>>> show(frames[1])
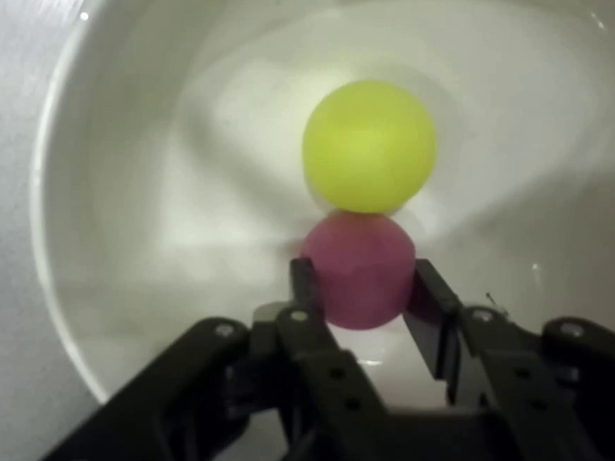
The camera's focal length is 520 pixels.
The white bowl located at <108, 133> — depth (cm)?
12.8 cm
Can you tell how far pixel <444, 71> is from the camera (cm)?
16.6 cm
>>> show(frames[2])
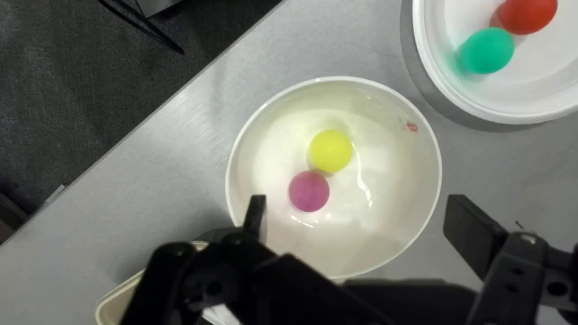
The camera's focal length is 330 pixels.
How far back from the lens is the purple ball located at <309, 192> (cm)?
31.1 cm
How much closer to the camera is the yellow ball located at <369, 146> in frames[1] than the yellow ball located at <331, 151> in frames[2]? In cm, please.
15.1 cm
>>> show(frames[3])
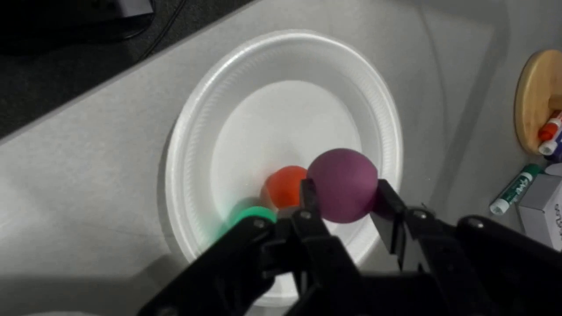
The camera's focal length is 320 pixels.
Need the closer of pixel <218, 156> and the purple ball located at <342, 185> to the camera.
The purple ball located at <342, 185>
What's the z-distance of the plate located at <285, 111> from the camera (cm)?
26.8 cm
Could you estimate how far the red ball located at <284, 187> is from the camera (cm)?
24.3 cm
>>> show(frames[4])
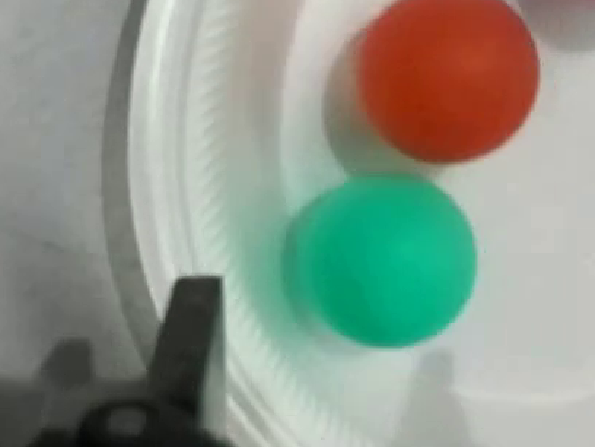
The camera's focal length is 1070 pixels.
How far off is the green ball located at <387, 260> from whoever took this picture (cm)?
22.5 cm
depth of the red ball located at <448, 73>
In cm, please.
22.2 cm
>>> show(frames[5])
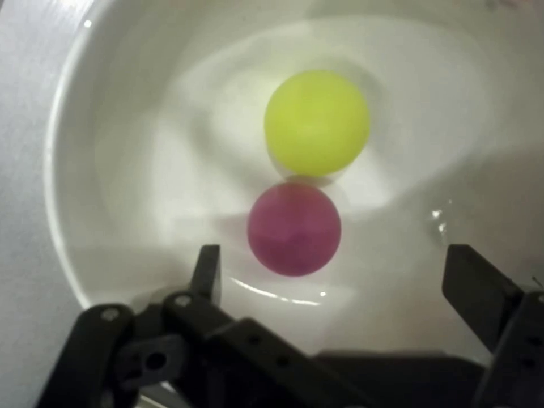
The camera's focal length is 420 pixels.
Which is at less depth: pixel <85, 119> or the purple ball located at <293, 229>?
Pixel <85, 119>
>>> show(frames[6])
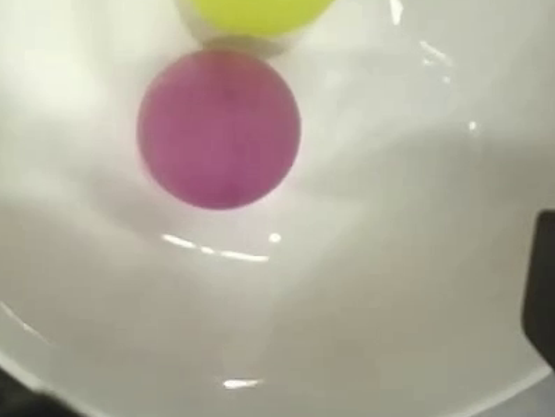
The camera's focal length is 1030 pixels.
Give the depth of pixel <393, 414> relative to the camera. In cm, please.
25.1 cm
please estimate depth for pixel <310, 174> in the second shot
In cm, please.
32.0 cm
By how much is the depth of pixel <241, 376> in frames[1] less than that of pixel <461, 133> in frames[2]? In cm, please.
22.0 cm
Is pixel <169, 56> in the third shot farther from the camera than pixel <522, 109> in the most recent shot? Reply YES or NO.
NO
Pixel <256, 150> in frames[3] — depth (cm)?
26.1 cm
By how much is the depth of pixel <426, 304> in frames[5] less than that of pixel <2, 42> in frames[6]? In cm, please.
5.9 cm
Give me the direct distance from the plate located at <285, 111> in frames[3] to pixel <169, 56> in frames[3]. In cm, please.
9.8 cm
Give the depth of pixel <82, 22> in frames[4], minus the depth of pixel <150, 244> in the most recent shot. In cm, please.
-3.6 cm
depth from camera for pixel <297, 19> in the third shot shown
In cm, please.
26.7 cm
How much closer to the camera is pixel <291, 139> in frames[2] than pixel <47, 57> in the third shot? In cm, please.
51.7 cm
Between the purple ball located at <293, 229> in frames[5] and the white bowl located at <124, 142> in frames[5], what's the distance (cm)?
7.4 cm
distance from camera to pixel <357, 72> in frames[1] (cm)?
16.5 cm
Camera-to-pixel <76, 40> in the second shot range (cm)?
103.6 cm
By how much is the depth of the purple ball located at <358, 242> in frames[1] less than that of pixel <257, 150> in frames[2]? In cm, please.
14.5 cm
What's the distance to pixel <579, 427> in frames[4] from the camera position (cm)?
28.2 cm
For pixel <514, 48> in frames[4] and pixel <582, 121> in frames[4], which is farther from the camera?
Pixel <582, 121> in frames[4]
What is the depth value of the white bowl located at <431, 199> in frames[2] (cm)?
27.7 cm
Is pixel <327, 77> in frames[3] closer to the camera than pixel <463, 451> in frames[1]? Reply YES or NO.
NO
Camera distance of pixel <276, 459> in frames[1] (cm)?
15.8 cm
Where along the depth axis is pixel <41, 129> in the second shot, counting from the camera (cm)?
111.4 cm
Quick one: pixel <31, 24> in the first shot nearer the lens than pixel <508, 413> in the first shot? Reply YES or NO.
NO
